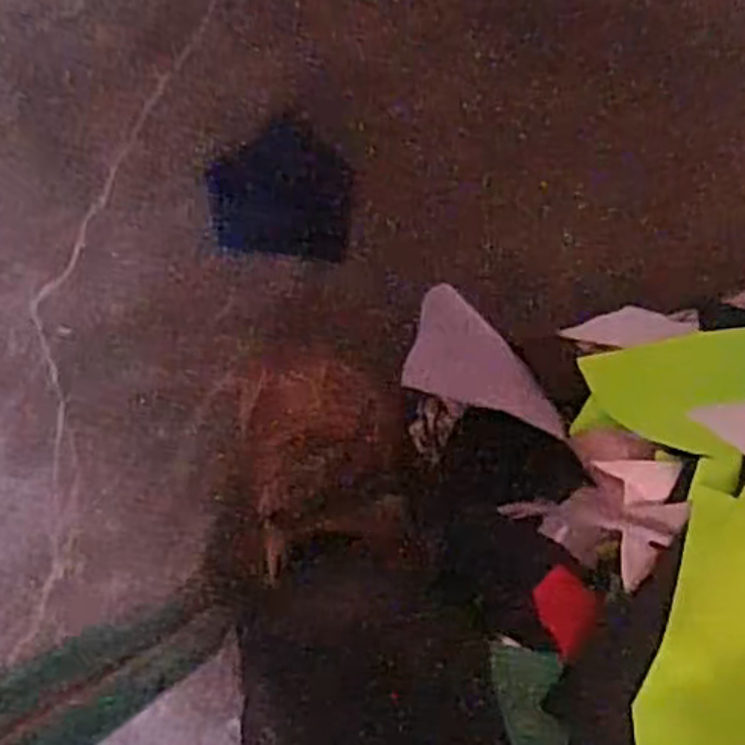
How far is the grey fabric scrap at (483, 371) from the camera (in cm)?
52.5
